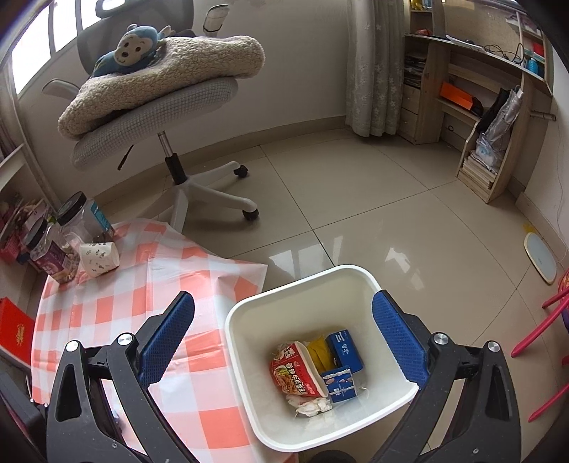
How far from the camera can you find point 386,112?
1.020 meters

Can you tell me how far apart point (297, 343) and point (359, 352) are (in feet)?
0.478

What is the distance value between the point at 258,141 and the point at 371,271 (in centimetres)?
98.5

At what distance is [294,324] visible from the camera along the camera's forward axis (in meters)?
0.368

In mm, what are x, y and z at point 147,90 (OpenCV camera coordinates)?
(-294, -304, 327)

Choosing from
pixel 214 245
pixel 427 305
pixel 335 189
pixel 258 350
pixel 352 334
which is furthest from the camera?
pixel 335 189

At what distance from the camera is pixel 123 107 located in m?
0.331

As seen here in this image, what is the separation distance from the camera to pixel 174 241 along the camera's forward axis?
1.470ft

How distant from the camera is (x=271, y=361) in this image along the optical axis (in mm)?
400

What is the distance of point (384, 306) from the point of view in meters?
0.094

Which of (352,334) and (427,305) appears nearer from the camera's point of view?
(352,334)

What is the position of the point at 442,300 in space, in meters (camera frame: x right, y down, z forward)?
(0.465, 0.200, 0.500)

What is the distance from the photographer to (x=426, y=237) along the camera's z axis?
66.1 cm

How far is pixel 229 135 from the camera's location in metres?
1.151

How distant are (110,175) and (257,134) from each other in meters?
0.950

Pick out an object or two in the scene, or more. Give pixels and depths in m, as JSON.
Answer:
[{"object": "red noodle cup", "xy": [295, 370], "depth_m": 0.357}, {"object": "bin", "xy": [235, 360], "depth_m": 0.240}, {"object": "office chair", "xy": [160, 107], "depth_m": 0.354}]

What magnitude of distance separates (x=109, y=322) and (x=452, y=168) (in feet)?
4.984

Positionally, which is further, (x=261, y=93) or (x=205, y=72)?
(x=261, y=93)
